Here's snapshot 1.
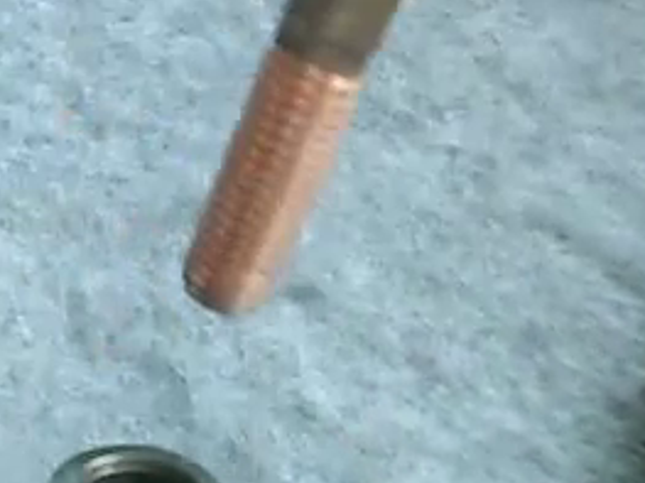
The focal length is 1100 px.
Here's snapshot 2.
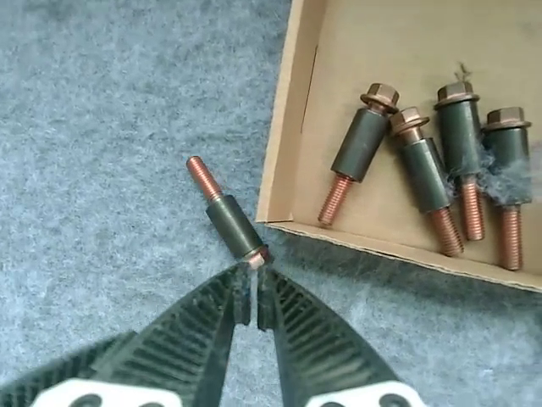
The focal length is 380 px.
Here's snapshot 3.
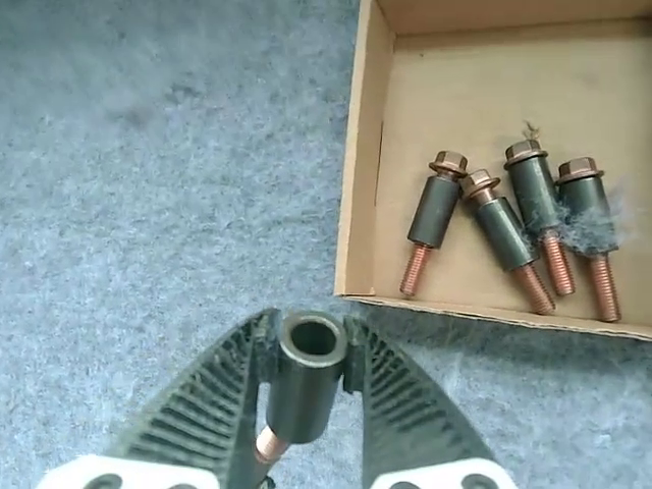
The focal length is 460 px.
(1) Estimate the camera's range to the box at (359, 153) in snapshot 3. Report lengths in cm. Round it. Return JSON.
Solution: {"result_cm": 22}
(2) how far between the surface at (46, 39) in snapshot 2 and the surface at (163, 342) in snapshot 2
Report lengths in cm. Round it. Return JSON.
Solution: {"result_cm": 26}
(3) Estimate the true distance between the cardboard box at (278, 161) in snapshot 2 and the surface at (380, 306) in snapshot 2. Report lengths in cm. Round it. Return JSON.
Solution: {"result_cm": 9}
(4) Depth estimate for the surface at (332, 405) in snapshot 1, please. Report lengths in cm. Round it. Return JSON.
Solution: {"result_cm": 22}
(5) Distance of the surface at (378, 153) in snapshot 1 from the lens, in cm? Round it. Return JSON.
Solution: {"result_cm": 27}
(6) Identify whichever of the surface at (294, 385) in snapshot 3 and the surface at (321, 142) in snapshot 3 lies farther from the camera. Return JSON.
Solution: {"result": "surface at (321, 142) in snapshot 3"}
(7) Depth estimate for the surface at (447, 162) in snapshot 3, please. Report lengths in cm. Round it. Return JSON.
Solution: {"result_cm": 22}
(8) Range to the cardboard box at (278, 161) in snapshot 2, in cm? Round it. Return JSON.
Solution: {"result_cm": 18}
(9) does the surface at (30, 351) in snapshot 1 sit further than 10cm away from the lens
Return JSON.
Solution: {"result": true}
